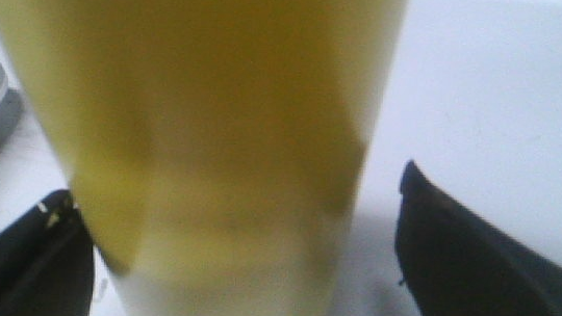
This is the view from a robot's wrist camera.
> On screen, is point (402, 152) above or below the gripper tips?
above
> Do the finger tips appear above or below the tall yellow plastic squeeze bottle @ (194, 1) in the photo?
below
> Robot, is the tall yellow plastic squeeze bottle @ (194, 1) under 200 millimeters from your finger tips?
yes
